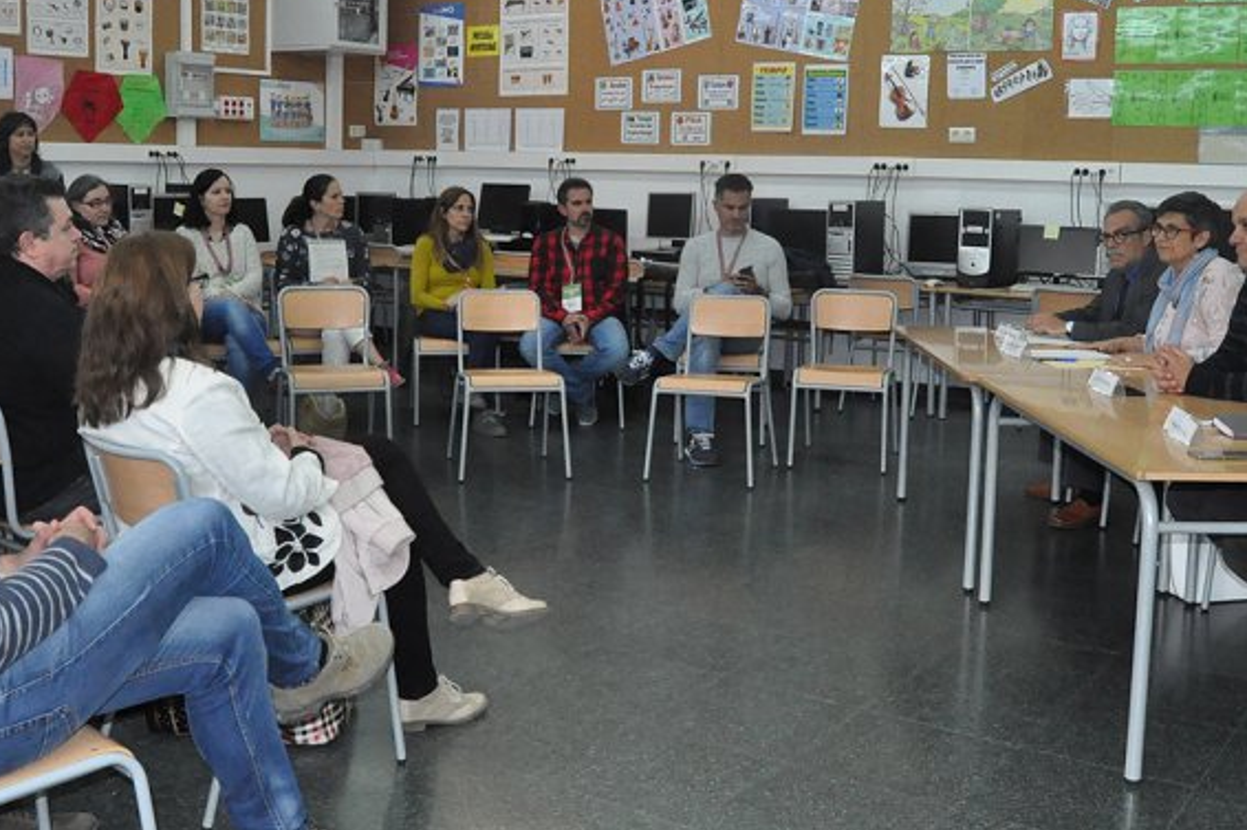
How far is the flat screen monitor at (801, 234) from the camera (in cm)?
835.9
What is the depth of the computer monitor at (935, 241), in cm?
822.7
